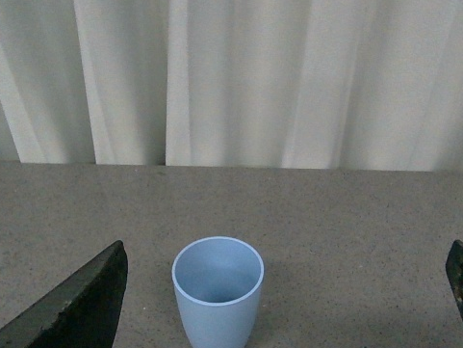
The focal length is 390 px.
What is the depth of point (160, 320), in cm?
40.0
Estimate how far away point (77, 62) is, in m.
0.59
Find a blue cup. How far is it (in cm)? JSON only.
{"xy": [218, 270], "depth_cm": 37.9}
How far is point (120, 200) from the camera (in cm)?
58.6
